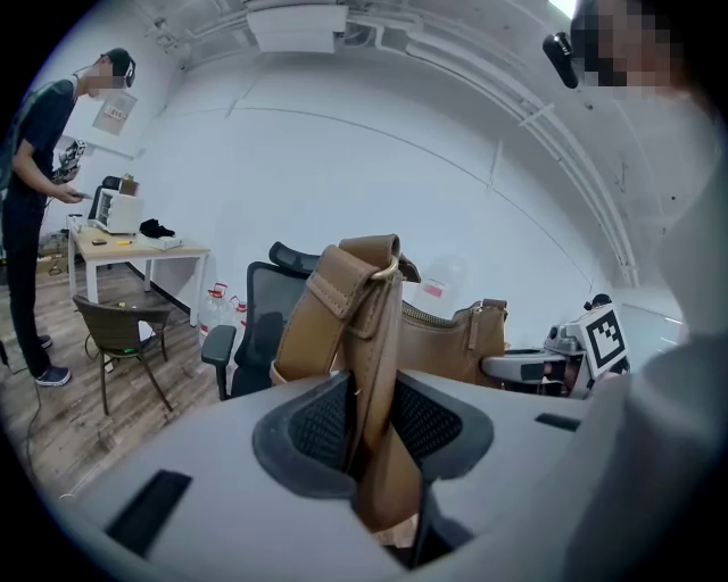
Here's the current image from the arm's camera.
Q1. Work out how far pixel (428, 439) is from the camera's viewpoint. In centimeters, please.
A1. The depth is 6.9 centimeters.

Q2. Need depth of pixel (461, 284) from the camera. In centimeters, please.
A2. 109.5 centimeters from the camera.

Q3. How far is pixel (490, 238) from me, looking through this camera (centimeters)?
A3. That's 126.1 centimeters.

Q4. Checking: how far is pixel (490, 238) from pixel (339, 176) (centimeters)?
A4. About 134.4 centimeters apart.

Q5. Could you estimate how far pixel (264, 197) is from the camera (centimeters)?
A5. Estimated at 114.2 centimeters.

Q6. Estimate depth: pixel (385, 147). In centimeters, please.
A6. Close to 112.1 centimeters.

Q7. What depth would a depth sensor at the camera report for pixel (493, 174) (centimeters)?
A7. I'd say 117.7 centimeters.

Q8. Say the depth of pixel (339, 176). In centimeters, please.
A8. That's 115.1 centimeters.

